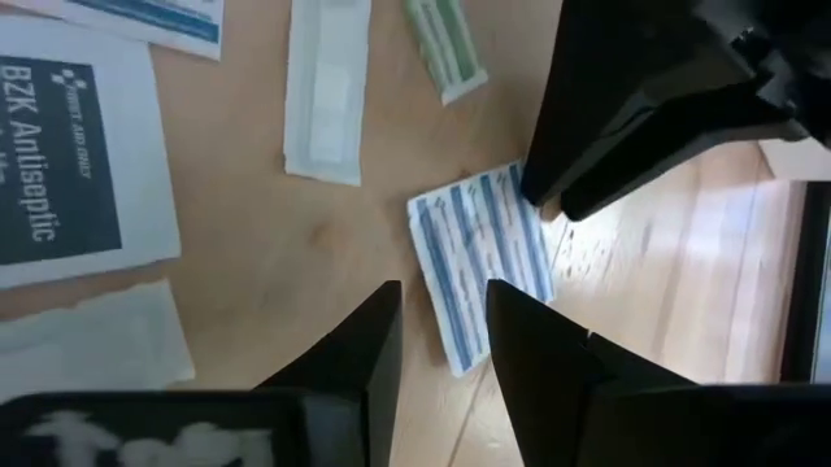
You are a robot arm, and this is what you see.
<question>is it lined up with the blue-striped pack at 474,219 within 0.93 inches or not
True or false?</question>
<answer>true</answer>
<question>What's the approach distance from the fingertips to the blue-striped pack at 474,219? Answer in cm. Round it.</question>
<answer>4 centimeters.</answer>
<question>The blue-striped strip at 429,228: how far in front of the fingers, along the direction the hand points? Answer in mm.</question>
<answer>Something like 30 millimeters.</answer>
